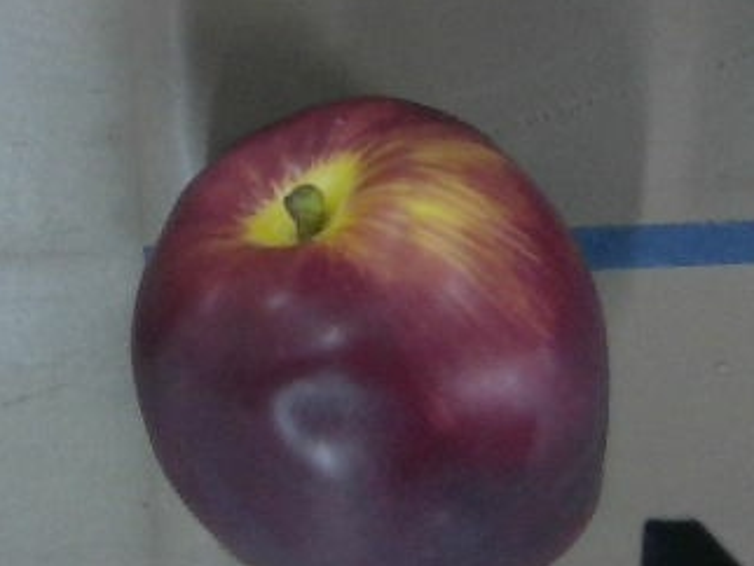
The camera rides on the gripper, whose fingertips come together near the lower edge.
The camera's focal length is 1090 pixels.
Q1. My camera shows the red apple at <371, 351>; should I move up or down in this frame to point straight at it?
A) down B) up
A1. B) up

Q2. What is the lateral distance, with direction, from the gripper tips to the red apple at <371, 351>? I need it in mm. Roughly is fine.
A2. 9 mm to the right

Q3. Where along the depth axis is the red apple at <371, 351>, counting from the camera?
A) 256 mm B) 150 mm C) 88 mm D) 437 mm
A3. B) 150 mm

